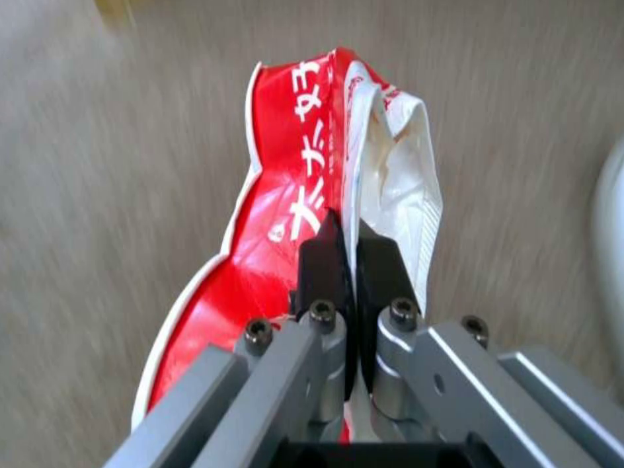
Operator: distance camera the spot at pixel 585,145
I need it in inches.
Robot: 7.5 inches.
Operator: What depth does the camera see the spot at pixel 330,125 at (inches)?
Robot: 5.9 inches.
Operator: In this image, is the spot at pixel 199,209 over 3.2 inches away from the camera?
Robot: Yes.
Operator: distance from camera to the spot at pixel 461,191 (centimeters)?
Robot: 18.5 centimeters.
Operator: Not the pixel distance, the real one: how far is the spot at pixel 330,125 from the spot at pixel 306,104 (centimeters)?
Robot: 1.8 centimeters.
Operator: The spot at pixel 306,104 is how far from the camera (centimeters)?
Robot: 15.8 centimeters.
